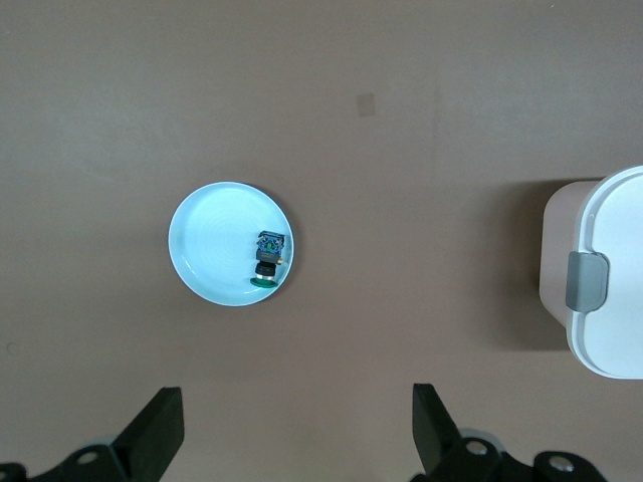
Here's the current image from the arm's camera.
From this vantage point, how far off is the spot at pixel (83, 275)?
I'd say 60.7cm.

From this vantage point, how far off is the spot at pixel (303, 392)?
I'd say 62.5cm.

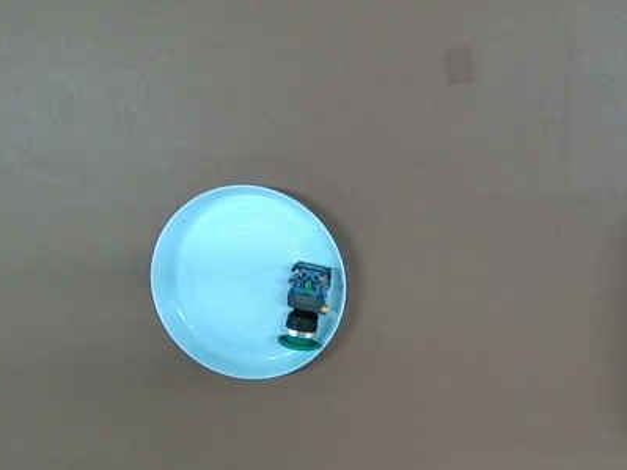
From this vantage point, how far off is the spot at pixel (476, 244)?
I'd say 55.0cm.

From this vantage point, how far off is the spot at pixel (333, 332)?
I'd say 56.4cm.

